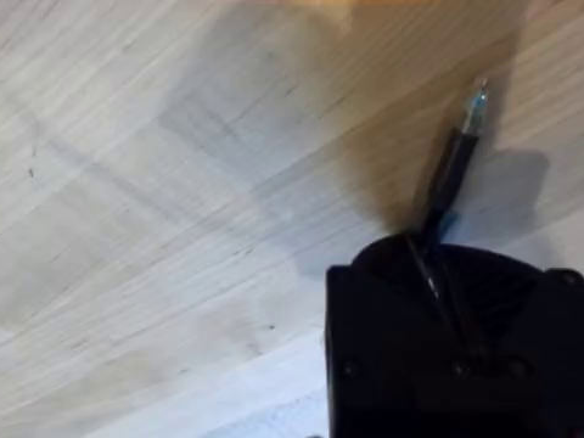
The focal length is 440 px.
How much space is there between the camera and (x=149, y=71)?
16.2 centimetres

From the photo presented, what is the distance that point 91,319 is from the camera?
0.239 meters

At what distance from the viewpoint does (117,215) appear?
0.654 feet

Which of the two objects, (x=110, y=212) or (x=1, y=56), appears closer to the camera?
(x=1, y=56)

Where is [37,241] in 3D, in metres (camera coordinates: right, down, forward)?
(-0.116, 0.010, 0.209)

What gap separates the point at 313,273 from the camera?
0.215 meters

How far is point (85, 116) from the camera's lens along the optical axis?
0.173m

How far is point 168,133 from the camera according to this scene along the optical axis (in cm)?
17.6

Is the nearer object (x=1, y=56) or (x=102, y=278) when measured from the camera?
(x=1, y=56)

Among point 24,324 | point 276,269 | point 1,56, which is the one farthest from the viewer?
point 24,324

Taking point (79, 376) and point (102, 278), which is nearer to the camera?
point (102, 278)

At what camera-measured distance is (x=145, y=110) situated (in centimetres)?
17.1

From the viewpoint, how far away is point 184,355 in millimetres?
254

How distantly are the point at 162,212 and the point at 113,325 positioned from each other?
0.272 feet

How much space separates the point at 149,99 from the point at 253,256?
8.2cm

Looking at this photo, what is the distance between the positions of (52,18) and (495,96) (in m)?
0.157

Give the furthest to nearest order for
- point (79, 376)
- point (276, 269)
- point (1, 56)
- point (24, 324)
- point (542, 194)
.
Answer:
point (79, 376) → point (24, 324) → point (276, 269) → point (542, 194) → point (1, 56)

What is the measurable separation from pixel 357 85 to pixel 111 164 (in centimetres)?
10.3

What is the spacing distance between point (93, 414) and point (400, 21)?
0.289 metres

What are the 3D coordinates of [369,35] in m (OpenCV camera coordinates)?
(0.027, -0.063, 0.151)

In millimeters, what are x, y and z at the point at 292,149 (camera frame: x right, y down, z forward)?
(0, -28, 177)

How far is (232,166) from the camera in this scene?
0.182m

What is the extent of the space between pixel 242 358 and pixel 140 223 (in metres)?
0.101
